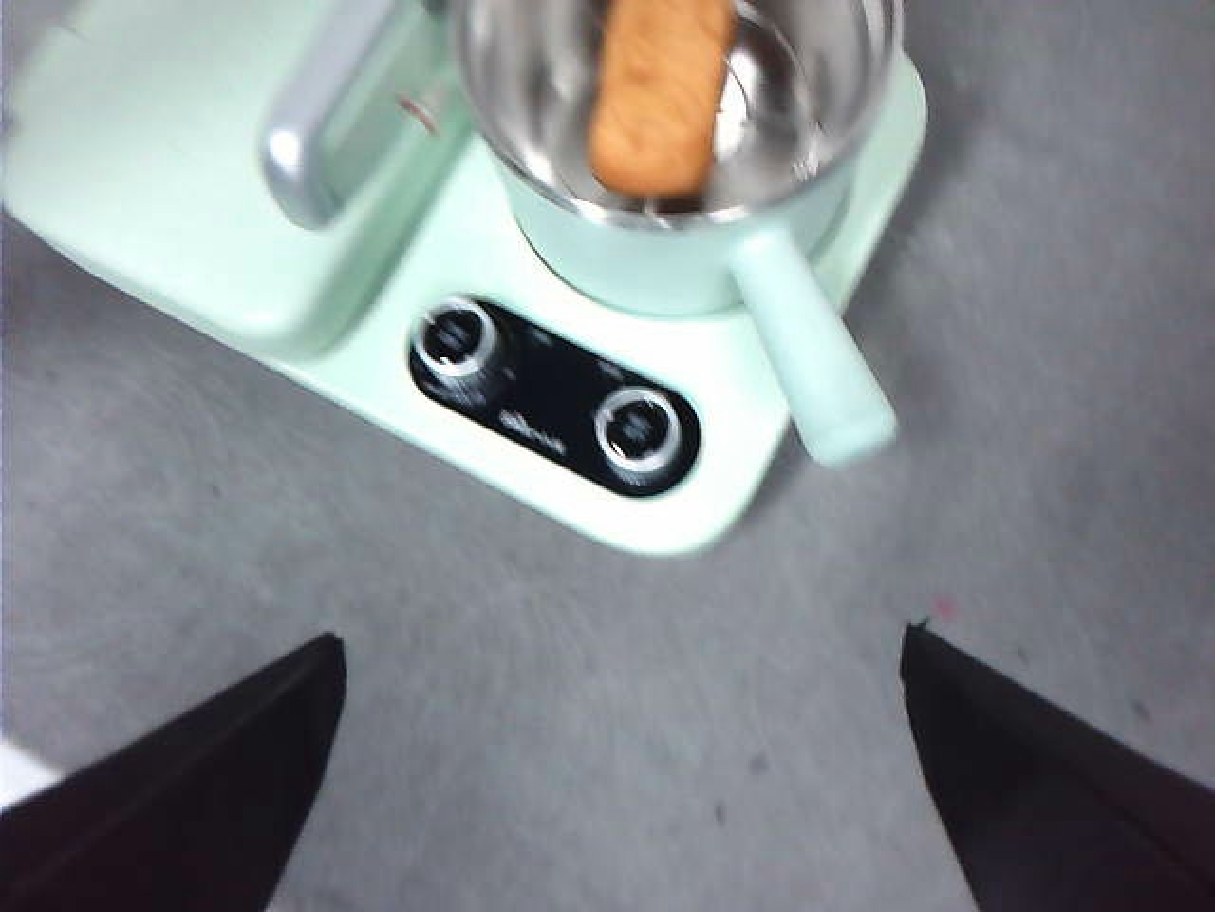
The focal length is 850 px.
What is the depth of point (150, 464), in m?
0.424
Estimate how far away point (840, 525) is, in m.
0.398
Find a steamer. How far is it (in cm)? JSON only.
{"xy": [655, 263], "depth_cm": 31.1}
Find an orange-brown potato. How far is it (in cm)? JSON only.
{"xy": [661, 90], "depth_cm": 29.7}
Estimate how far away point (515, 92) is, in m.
0.308
